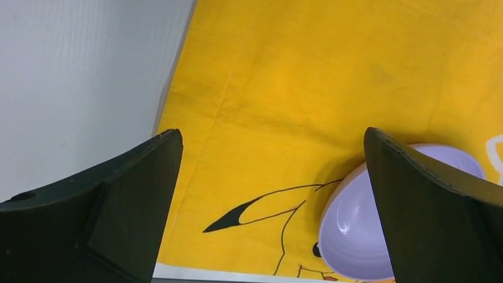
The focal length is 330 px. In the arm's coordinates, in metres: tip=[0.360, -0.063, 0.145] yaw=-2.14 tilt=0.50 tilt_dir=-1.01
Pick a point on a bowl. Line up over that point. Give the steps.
Bowl: pixel (353, 247)
Where the gripper would land: (238, 56)
Error right in the picture ~ 0.125 m
Error up in the picture ~ -0.249 m
Picture right, in the arm's axes = (cos(yaw), sin(yaw)) = (cos(-2.14), sin(-2.14)) = (-0.539, -0.842)
Picture up, in the arm's axes = (-sin(yaw), cos(yaw)) = (0.842, -0.539)
Move = error right * picture right + error up * picture up = 0.125 * (-0.539, -0.842) + (-0.249) * (0.842, -0.539) = (-0.277, 0.029) m
New position = tip + move = (0.360, -0.063) + (-0.277, 0.029) = (0.083, -0.034) m
Distance to move = sqrt((-0.277)**2 + 0.029**2) = 0.279 m
Lined up to begin with (within 0.02 m)? 0.279 >= 0.02, so no
